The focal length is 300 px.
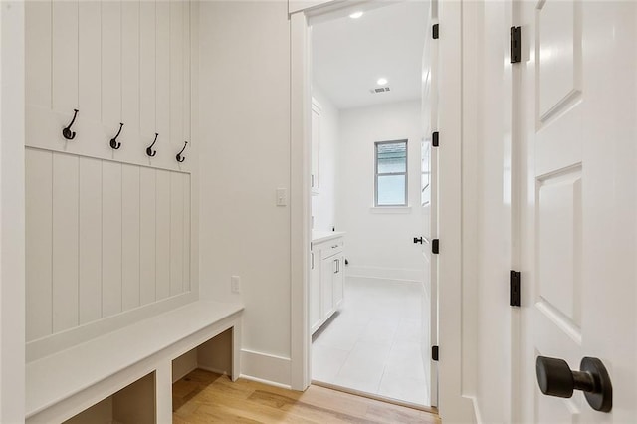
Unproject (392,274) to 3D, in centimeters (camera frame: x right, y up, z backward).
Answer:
(121, -102, -488)

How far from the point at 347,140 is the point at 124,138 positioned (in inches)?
156

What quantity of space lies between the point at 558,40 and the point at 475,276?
45.1 inches

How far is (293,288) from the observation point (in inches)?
74.2

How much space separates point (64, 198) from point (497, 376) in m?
1.99

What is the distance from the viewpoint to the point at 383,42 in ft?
10.1

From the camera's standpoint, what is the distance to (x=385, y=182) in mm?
5051

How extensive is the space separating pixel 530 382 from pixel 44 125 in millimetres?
2036

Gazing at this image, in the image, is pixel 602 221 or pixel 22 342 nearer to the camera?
pixel 602 221

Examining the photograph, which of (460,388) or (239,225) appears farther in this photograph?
(239,225)

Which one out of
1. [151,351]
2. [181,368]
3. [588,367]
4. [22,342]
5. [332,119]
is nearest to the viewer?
[588,367]

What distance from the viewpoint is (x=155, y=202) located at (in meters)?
1.85

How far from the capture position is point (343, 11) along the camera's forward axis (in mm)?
1805

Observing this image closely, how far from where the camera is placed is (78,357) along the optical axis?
4.33 ft

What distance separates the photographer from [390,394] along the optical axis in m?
1.81

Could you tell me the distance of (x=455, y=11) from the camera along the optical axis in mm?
1539

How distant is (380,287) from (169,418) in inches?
134

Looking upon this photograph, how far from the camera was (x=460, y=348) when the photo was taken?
5.02ft

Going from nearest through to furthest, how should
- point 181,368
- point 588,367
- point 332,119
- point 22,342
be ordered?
point 588,367, point 22,342, point 181,368, point 332,119

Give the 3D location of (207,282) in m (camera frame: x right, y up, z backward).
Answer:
(-0.80, -0.50, -2.14)

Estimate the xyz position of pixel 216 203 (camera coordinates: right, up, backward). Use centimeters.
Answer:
(-72, 6, -211)

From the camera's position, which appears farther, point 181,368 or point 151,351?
point 181,368

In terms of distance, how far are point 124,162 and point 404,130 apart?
414 centimetres
